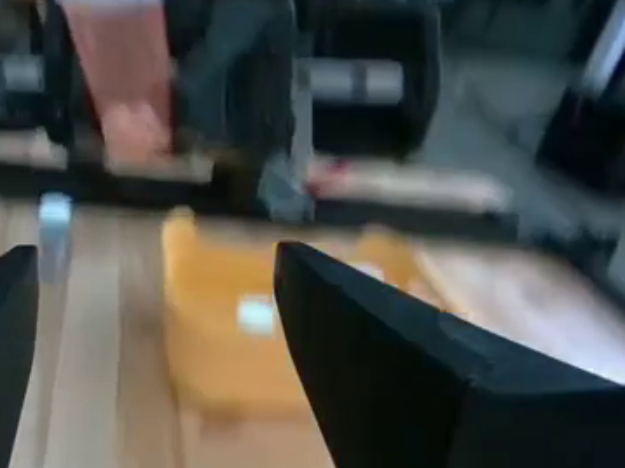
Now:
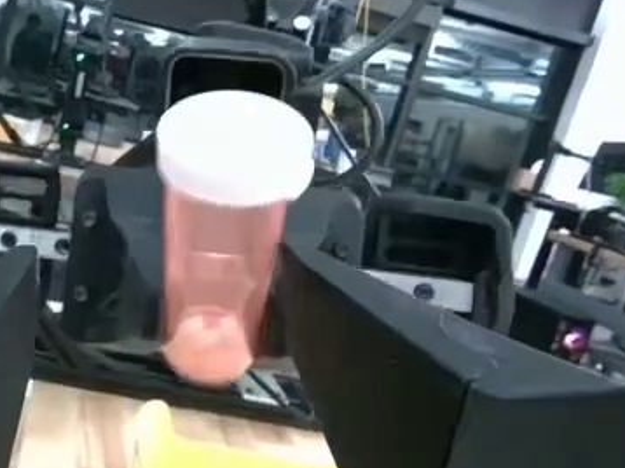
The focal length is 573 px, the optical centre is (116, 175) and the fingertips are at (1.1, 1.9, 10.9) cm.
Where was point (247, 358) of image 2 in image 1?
[164, 135]
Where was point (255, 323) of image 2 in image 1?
[165, 105]
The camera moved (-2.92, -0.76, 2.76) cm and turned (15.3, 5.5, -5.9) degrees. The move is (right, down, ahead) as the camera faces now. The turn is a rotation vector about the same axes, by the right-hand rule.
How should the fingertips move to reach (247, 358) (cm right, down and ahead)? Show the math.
Same point in image 1: (164, 135)
Lens distortion: small
Corrected for the turn = (164, 135) rotated by (-15.3, -5.5, 5.9) degrees = (105, 292)
Disparity in x = 105 − 247 = -142 px
Pixels from centre = 105 − 116 = -11 px
Depth = (focal length × move right − pixels from centre × move ahead) ÷ disparity = (573 × (-2.92) − (-11) × 2.76) ÷ (-142) = (-1673.16 − (-30.36)) ÷ (-142) = -1642.8 ÷ (-142) = 11.6 cm
Right of the camera = (x − centre x) × depth ÷ focal length = (247 − 116) × 11.6 ÷ 573 = 2.7 cm
Down from the camera = (y − centre y) × depth ÷ focal length = (358 − 175) × 11.6 ÷ 573 = 3.7 cm
From the fingertips = (right, down, depth) − fingertips = (2.7, 3.7, 11.6) − (1.1, 1.9, 10.9) = (1.6, 1.8, 0.7) cm
If I closed now, would that point be between the fingertips? no
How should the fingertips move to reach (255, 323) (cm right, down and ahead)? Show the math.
Same point in image 1: (165, 105)
Lens distortion: small
Corrected for the turn = (165, 105) rotated by (-15.3, -5.5, 5.9) degrees = (109, 261)
Disparity in x = 109 − 255 = -146 px
Pixels from centre = 109 − 116 = -7 px
Depth = (focal length × move right − pixels from centre × move ahead) ÷ disparity = (573 × (-2.92) − (-7) × 2.76) ÷ (-146) = (-1673.16 − (-19.32)) ÷ (-146) = -1653.84 ÷ (-146) = 11.3 cm
Right of the camera = (x − centre x) × depth ÷ focal length = (255 − 116) × 11.3 ÷ 573 = 2.7 cm
Down from the camera = (y − centre y) × depth ÷ focal length = (323 − 175) × 11.3 ÷ 573 = 2.9 cm
From the fingertips = (right, down, depth) − fingertips = (2.7, 2.9, 11.3) − (1.1, 1.9, 10.9) = (1.6, 1.0, 0.4) cm
If I closed now, would that point be between the fingertips? maybe
